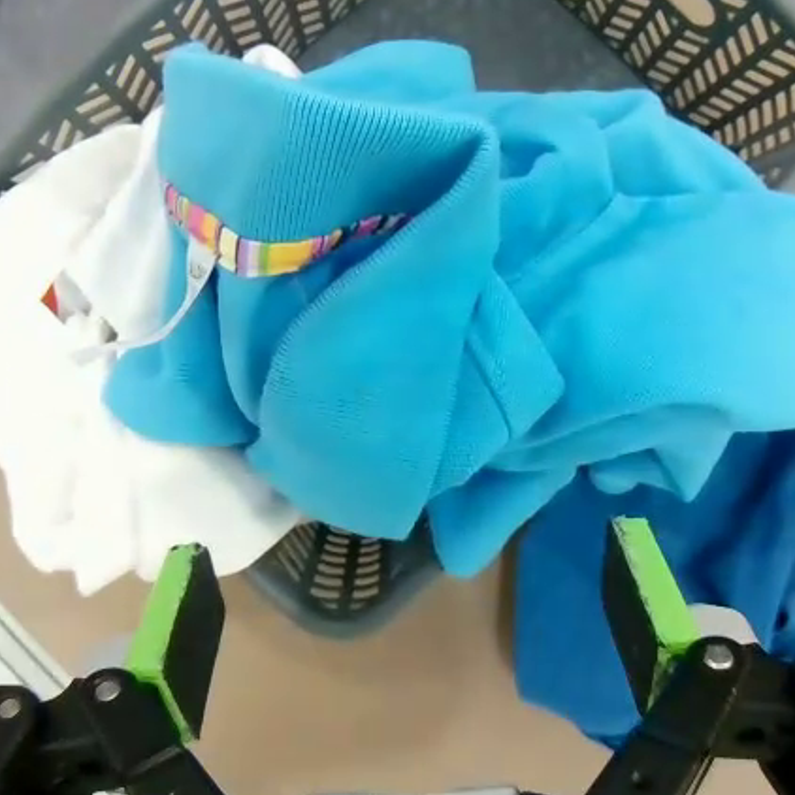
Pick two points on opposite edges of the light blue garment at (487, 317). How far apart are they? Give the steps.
True size ≈ 14.9 cm
Edges: (444, 563), (528, 94)
Size in the image = √((528 − 444)² + (563 − 94)²) = 476 px
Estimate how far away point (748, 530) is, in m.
0.288
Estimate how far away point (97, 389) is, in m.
0.196
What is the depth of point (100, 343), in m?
0.203
